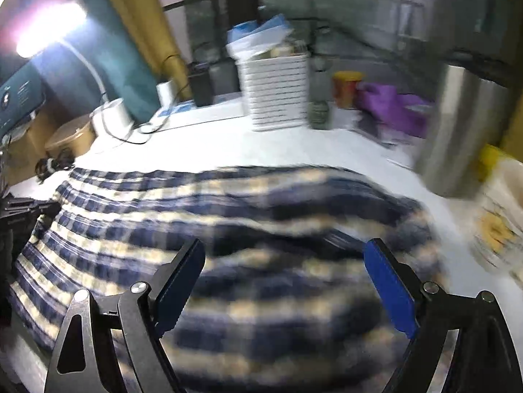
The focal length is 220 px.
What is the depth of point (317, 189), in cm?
17.5
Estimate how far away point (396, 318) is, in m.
0.066
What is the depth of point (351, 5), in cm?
30.9
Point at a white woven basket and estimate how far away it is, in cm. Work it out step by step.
Pixel: (273, 85)
Opposite edges: (244, 96), (308, 89)
Size in pixels = √((308 - 244)² + (96 - 89)²) = 64 px
True size ≈ 9.3 cm
Distance = focal length · true size / size in pixels = 220 · 9.3 / 64 = 32.0 cm
